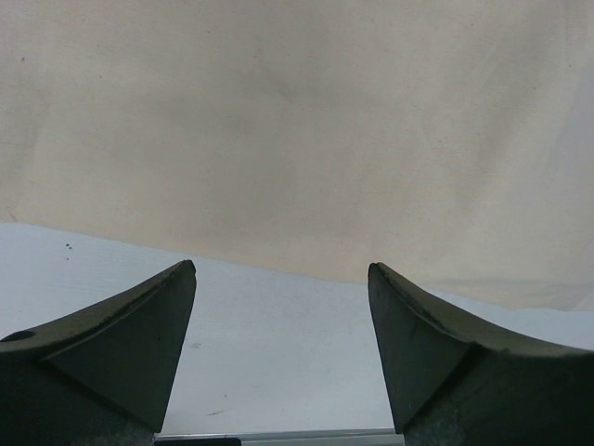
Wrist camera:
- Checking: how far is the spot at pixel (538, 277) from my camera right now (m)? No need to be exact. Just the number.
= 0.30
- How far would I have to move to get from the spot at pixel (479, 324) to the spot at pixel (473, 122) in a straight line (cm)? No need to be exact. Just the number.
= 20
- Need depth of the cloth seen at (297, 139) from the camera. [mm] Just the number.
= 238
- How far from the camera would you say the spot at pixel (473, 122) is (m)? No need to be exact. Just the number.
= 0.24
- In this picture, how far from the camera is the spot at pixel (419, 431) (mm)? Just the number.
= 90
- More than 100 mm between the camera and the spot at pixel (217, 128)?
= Yes.
